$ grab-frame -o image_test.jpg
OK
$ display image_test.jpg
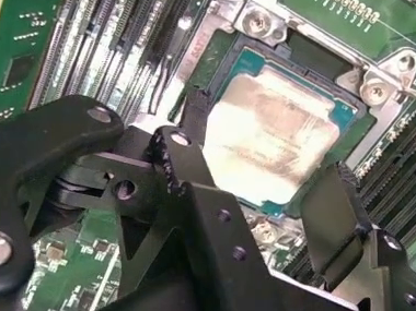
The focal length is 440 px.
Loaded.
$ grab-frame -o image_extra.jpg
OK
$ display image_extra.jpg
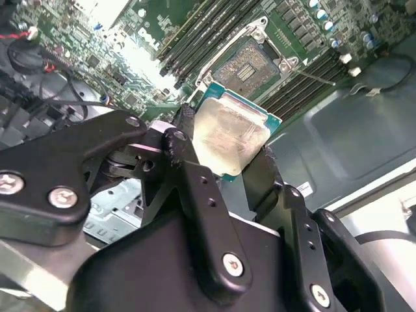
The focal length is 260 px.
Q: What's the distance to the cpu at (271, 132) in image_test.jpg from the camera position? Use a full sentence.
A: The distance between the lens and the cpu at (271, 132) in image_test.jpg is 0.149m.
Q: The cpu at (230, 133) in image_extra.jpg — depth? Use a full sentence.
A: The distance between the lens and the cpu at (230, 133) in image_extra.jpg is 0.142m.
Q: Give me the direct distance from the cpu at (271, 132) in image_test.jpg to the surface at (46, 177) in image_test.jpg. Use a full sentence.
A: From the cpu at (271, 132) in image_test.jpg to the surface at (46, 177) in image_test.jpg it is 0.083m.
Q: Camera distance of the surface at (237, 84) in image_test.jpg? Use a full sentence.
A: The z-distance from the camera to the surface at (237, 84) in image_test.jpg is 0.142m.
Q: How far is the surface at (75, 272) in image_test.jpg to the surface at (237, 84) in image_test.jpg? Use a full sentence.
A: A straight line from the surface at (75, 272) in image_test.jpg to the surface at (237, 84) in image_test.jpg would be 0.117m long.
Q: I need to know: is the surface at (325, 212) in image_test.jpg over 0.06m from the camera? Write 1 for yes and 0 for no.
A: 1
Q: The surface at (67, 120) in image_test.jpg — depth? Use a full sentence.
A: The estimated depth of the surface at (67, 120) in image_test.jpg from the camera is 0.098m.
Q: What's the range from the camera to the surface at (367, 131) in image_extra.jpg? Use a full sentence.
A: Relative to the camera, the surface at (367, 131) in image_extra.jpg sits at a depth of 0.240m.
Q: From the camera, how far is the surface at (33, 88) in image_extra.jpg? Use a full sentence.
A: Along the camera's viewing axis, the surface at (33, 88) in image_extra.jpg is 0.289m out.
